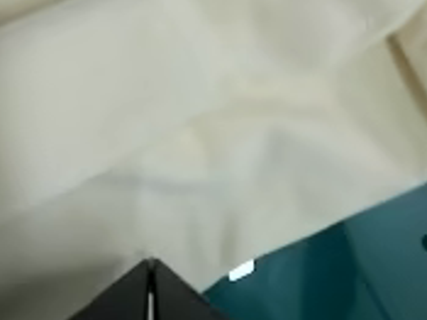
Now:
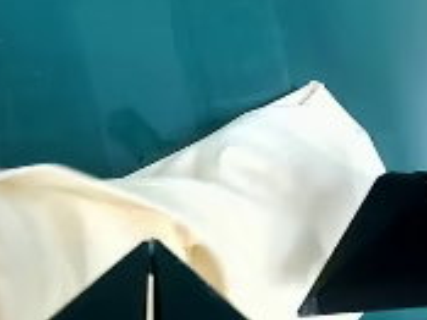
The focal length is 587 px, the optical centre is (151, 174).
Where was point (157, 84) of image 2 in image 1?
out of view
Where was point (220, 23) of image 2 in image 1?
out of view
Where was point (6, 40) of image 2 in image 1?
out of view
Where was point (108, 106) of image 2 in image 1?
out of view
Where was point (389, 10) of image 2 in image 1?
out of view
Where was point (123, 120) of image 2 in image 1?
out of view
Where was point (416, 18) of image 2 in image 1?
out of view
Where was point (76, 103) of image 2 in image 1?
out of view
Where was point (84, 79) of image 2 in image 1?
out of view
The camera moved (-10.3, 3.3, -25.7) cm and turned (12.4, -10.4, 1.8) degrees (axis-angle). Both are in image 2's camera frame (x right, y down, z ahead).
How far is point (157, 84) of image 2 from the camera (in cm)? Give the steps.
Same point in image 1: out of view, so can't triangulate
Depth by eye ≈ 41.6 cm
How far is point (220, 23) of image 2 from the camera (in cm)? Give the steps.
Same point in image 1: out of view, so can't triangulate
Depth by eye ≈ 45.1 cm
